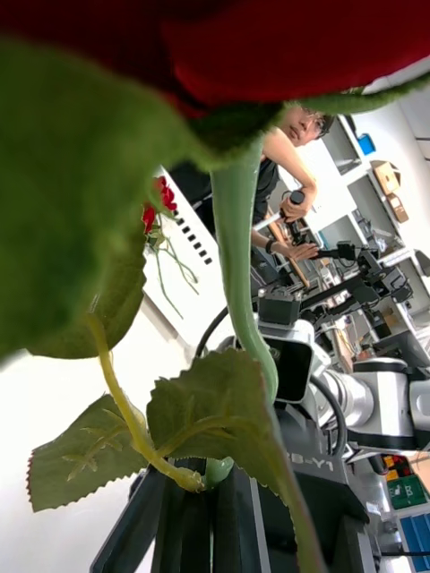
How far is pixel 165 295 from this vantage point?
77.4 centimetres

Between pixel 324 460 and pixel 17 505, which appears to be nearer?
pixel 324 460

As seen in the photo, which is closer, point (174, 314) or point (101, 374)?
point (101, 374)

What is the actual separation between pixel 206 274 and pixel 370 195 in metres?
4.786

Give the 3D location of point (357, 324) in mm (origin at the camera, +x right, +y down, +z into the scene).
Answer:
(1559, 409, 3773)

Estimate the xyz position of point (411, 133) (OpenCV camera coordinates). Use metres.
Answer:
(2.759, -2.130, 4.834)

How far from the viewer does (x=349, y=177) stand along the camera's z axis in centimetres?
490.8

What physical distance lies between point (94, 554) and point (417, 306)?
5.503 m

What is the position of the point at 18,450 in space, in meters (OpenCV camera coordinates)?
(-0.205, 0.173, 0.366)

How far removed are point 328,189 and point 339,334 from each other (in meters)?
1.217

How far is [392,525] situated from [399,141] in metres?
4.877

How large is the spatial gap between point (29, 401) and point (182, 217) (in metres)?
0.584

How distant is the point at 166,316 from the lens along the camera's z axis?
0.694 m

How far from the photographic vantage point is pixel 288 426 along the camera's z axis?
0.214 m

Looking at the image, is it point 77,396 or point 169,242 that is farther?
point 169,242

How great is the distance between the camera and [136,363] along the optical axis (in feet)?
1.946

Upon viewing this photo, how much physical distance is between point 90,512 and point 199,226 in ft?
2.127

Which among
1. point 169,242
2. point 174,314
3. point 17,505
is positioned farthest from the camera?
point 169,242

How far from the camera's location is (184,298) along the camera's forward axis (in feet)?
2.759

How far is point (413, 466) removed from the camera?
4.199 m

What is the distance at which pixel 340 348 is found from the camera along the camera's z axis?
2.700m

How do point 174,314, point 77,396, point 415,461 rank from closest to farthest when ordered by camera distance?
point 77,396 → point 174,314 → point 415,461

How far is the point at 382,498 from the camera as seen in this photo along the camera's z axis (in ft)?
13.553
